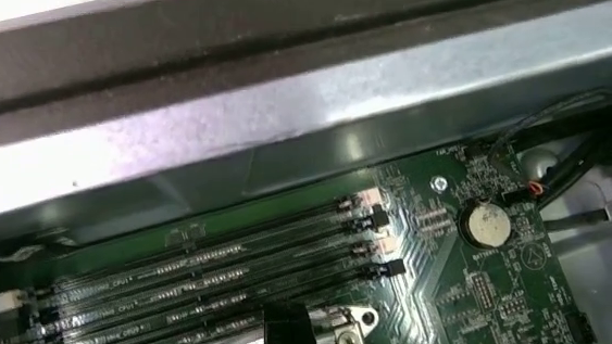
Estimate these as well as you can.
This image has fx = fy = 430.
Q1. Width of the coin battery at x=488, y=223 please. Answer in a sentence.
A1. The span of the coin battery at x=488, y=223 from edge to edge is 23 mm.

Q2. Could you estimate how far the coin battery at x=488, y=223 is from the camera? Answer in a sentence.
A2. The depth of the coin battery at x=488, y=223 is 194 mm.

